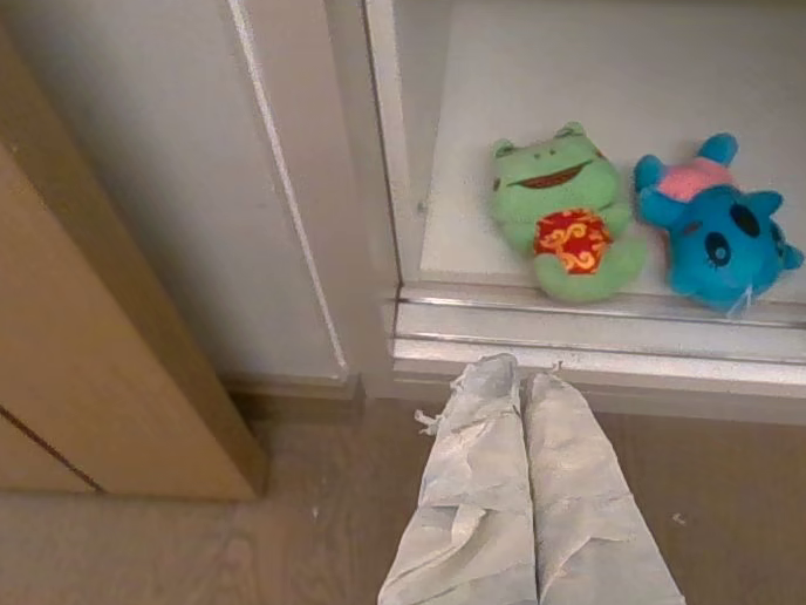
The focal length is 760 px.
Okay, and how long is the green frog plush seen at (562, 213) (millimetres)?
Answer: At full length, the green frog plush seen at (562, 213) measures close to 166 mm.
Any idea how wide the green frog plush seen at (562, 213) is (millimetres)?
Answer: Side to side, the width of the green frog plush seen at (562, 213) is about 118 mm.
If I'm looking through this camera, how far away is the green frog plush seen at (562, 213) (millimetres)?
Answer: The green frog plush seen at (562, 213) has a depth from the camera of 720 mm.
